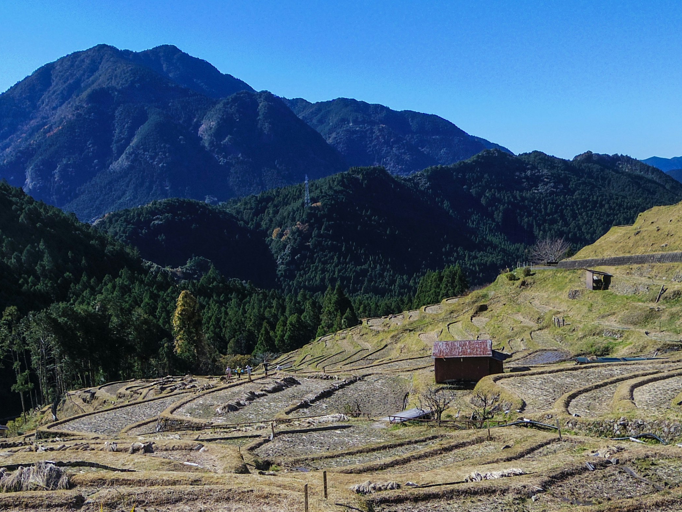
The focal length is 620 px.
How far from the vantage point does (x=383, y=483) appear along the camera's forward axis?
20.3 metres

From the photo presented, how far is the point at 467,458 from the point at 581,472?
4641mm

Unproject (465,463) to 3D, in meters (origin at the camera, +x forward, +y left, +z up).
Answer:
(23.49, -4.85, -8.17)

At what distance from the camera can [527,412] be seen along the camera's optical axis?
3494 centimetres

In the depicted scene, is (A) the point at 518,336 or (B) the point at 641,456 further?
(A) the point at 518,336

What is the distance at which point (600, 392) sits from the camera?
36.0 m

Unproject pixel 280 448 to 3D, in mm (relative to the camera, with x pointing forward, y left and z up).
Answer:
(29298, 2962, -9474)

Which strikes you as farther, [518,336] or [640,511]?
[518,336]

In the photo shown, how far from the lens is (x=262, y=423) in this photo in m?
36.5

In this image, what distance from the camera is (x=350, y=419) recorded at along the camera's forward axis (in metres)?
35.0

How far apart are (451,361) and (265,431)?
1971cm

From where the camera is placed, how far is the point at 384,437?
3009 centimetres

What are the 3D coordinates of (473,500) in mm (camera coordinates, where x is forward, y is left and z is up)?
(19205, -4226, -7865)

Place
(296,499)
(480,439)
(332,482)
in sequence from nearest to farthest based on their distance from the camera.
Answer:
1. (296,499)
2. (332,482)
3. (480,439)

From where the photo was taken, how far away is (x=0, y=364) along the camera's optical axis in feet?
240

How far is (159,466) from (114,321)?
60.1 meters

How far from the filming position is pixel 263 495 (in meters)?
17.6

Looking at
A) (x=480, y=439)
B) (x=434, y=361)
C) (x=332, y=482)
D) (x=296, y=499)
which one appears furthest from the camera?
(x=434, y=361)

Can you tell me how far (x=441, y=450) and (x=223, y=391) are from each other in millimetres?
28534

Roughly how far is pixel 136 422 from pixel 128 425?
0.63 meters

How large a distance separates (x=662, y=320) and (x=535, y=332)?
40.9 feet

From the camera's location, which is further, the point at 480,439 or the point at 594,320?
the point at 594,320

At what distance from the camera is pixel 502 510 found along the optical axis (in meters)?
18.2
